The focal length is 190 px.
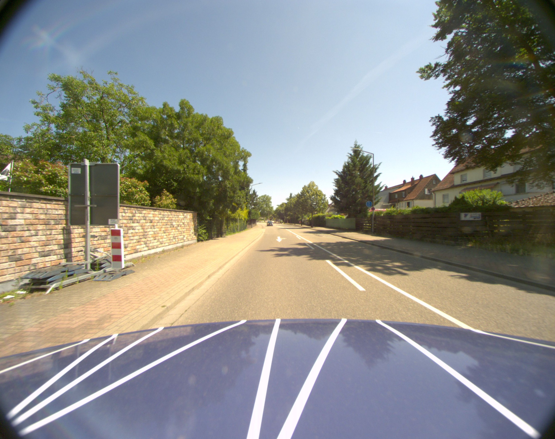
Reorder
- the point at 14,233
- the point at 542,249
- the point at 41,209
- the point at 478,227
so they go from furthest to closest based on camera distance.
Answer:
1. the point at 478,227
2. the point at 542,249
3. the point at 41,209
4. the point at 14,233

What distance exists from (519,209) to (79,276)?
2542 cm

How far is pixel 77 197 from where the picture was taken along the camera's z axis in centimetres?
496

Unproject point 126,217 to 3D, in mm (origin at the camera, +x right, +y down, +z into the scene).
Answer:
(-5436, -165, 6960)

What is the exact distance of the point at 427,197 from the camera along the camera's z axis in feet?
139

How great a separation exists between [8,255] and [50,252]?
743 mm

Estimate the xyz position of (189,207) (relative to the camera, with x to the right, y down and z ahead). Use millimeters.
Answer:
(-6131, -949, 13418)

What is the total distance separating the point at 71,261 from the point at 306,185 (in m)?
36.5

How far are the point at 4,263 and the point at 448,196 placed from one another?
44831mm

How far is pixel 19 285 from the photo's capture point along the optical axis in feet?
12.6

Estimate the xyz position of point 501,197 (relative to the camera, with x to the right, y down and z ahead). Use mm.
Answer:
(26716, -2910, 23366)

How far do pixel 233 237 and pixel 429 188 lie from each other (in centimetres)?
4520

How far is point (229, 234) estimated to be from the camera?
20.4 m

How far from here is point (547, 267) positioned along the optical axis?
6.49 m

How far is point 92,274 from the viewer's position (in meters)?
5.13

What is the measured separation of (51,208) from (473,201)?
1300 inches

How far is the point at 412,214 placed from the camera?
47.9 feet

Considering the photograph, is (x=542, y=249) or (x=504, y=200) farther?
(x=504, y=200)

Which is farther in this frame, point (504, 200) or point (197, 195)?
point (504, 200)

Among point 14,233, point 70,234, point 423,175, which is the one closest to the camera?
point 14,233

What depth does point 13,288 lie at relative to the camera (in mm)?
4014

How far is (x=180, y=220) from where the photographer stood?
10813 mm

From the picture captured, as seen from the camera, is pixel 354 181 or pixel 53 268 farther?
pixel 354 181
